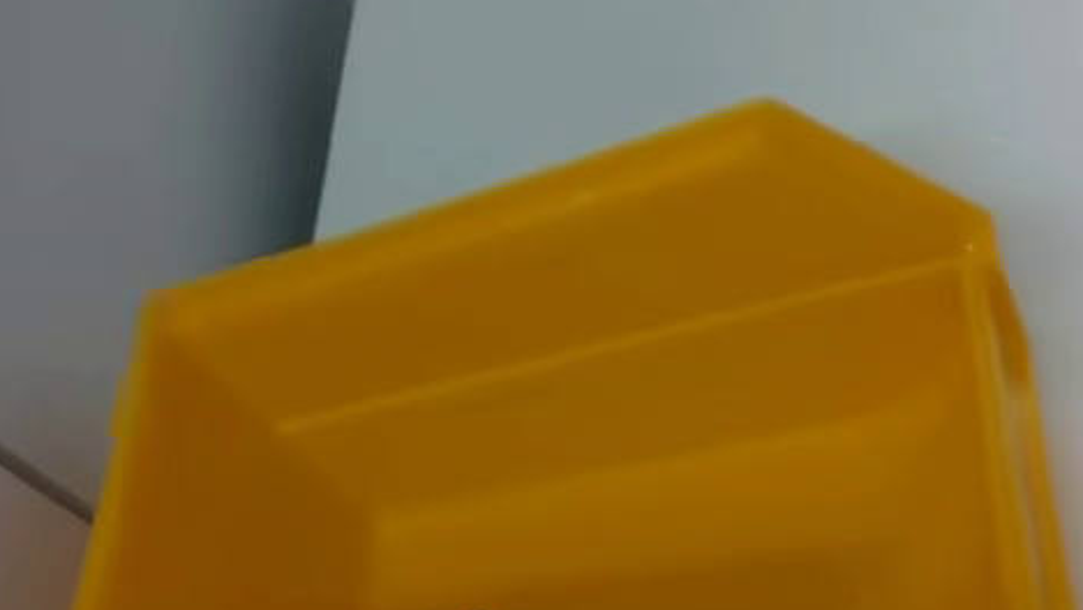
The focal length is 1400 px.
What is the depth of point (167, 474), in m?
0.378
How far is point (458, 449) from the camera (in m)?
0.425
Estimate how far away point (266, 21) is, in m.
0.674
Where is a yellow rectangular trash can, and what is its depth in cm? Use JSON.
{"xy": [691, 387], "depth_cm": 38.7}
